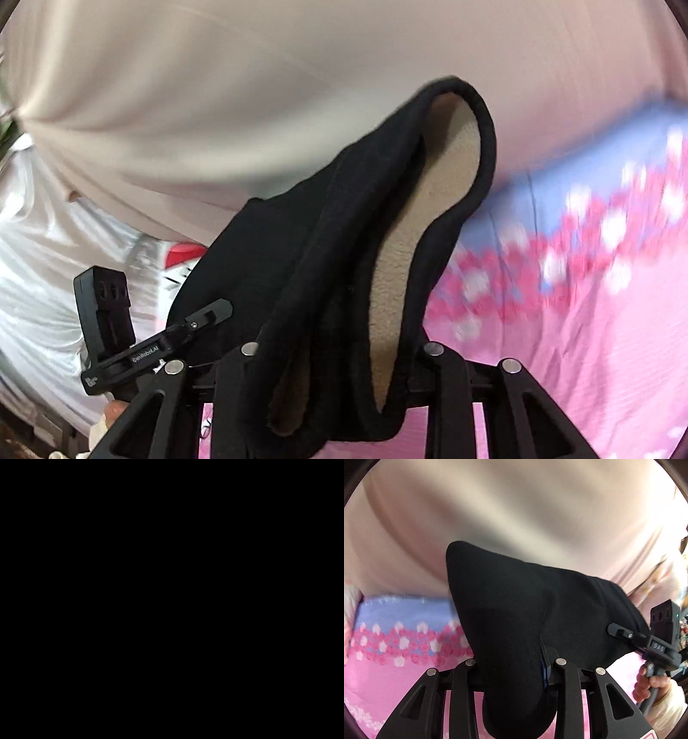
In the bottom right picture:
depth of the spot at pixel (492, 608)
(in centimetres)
Roughly 10.1cm

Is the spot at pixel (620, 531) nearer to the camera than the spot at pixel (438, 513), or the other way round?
The spot at pixel (438, 513)

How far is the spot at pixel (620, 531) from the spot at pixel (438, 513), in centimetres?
Roughly 34.8cm

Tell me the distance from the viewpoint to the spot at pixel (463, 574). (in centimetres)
Roughly 11.1cm

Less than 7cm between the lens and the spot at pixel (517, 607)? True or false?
False

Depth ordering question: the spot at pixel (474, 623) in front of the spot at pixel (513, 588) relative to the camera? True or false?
True

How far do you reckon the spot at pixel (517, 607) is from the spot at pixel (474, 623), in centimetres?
Roughly 3.7cm

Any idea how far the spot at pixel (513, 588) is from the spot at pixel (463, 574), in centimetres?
Roughly 4.7cm

